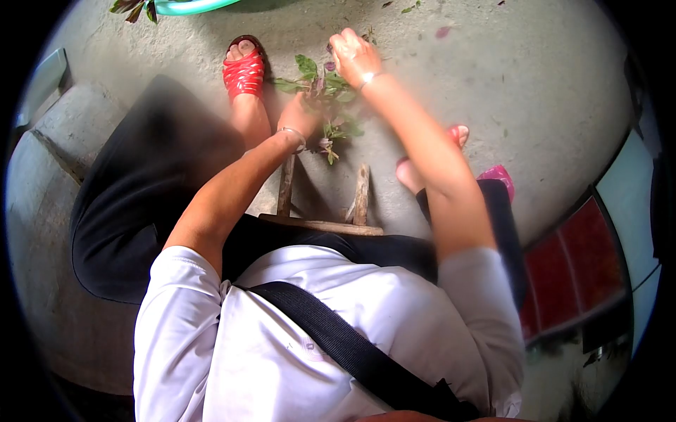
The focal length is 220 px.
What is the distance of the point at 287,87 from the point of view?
37.4 cm

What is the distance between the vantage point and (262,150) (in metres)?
0.278

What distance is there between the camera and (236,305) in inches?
5.52

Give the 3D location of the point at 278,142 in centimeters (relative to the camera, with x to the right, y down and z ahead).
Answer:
(-8.6, -9.9, 30.4)

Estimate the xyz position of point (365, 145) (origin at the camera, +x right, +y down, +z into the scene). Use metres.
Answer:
(0.072, -0.159, 0.519)

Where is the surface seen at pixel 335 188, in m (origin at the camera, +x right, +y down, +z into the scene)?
(-0.004, -0.060, 0.644)

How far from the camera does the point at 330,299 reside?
165 millimetres

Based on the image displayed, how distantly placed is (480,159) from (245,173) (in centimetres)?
64.0

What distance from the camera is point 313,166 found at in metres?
0.575

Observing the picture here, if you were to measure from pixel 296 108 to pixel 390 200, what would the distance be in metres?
0.462

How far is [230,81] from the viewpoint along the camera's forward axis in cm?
32.2

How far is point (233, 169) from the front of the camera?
23.2 cm

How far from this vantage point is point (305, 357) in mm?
111

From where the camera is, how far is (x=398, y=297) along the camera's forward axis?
165 millimetres
